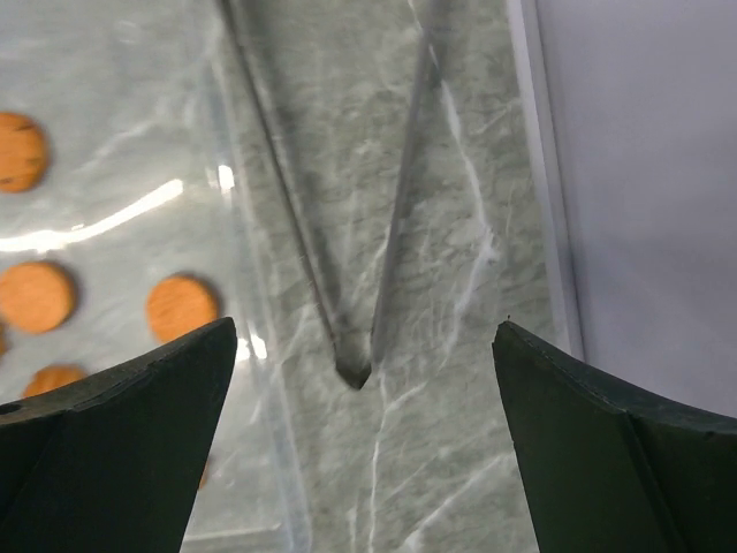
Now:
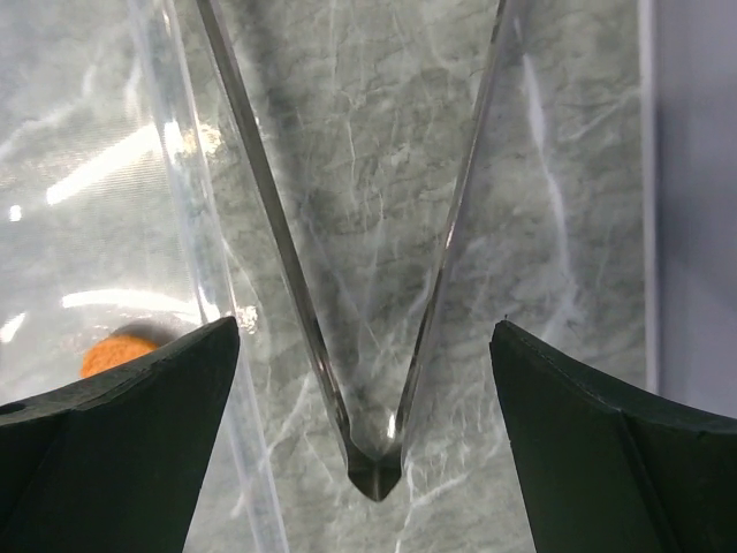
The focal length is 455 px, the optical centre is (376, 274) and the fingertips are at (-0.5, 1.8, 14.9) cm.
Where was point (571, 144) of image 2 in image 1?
[478, 136]
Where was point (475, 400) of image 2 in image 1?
[426, 322]
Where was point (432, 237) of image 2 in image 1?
[389, 202]
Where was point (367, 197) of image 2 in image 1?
[344, 176]
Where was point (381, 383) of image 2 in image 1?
[358, 310]
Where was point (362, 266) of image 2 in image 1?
[342, 224]
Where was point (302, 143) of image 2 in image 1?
[299, 141]
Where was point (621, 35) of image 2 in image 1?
[503, 66]
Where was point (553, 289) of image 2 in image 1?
[475, 237]
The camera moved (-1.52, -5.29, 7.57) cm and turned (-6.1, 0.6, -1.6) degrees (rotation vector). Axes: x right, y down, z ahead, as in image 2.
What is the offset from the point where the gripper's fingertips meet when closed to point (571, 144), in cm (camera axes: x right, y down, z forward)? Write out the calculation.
Match in image 1: (478, 136)
Lens distortion: small
Corrected for the turn = (478, 136) rotated by (6.1, -0.6, 1.6) degrees = (482, 85)
Parallax in x = 482 - 571 = -89 px
Pixels from centre = 482 - 376 = 106 px
Depth = (focal length · move right - pixels from centre · move ahead) / parallax = (455 · (-1.52) - 106 · 7.57) / (-89) = (-691.6 - 802.42) / (-89) = -1494.02 / (-89) = 16.8 cm
Right of the camera = (x - centre x) · depth / focal length = (571 - 376) · 16.8 / 455 = 7.2 cm
Down from the camera = (y - centre y) · depth / focal length = (144 - 274) · 16.8 / 455 = -4.8 cm
From the fingertips = (right, down, depth) - fingertips = (7.2, -4.8, 16.8) - (-0.5, 1.8, 14.9) = (7.7, -6.6, 1.9) cm
Would closing now pinch that exact spot? no
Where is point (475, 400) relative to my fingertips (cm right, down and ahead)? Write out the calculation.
Match in image 1: (426, 322)
Lens distortion: small
Corrected for the turn = (426, 322) rotated by (6.1, -0.6, 1.6) degrees = (420, 275)
Parallax in y = 275 - 400 = -125 px
Pixels from centre = 275 - 274 = 1 px
Depth = (focal length · move down - pixels from centre · move ahead) / parallax = (455 · (-5.29) - 1 · 7.57) / (-125) = (-2406.95 - 7.57) / (-125) = -2414.52 / (-125) = 19.3 cm
Right of the camera = (x - centre x) · depth / focal length = (475 - 376) · 19.3 / 455 = 4.2 cm
Down from the camera = (y - centre y) · depth / focal length = (400 - 274) · 19.3 / 455 = 5.3 cm
From the fingertips = (right, down, depth) - fingertips = (4.2, 5.3, 19.3) - (-0.5, 1.8, 14.9) = (4.7, 3.5, 4.4) cm
Would closing now pinch that exact spot? no
